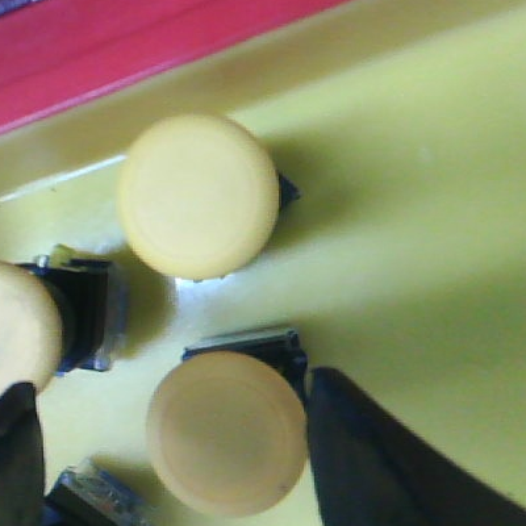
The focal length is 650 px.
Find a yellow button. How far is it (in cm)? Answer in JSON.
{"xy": [196, 191], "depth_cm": 15.4}
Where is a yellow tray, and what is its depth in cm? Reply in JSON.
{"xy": [425, 112], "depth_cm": 21.5}
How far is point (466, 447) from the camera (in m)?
0.212
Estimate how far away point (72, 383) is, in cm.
24.3
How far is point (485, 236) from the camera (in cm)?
21.0
